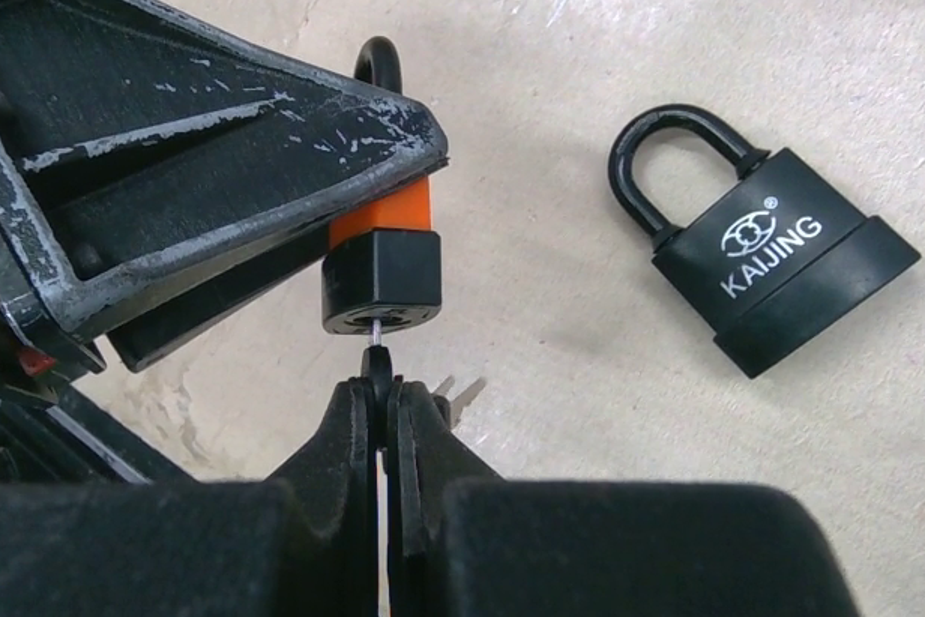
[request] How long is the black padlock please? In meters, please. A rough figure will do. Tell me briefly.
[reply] Approximately 0.08 m.
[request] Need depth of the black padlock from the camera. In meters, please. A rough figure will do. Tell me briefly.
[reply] Close to 0.19 m.
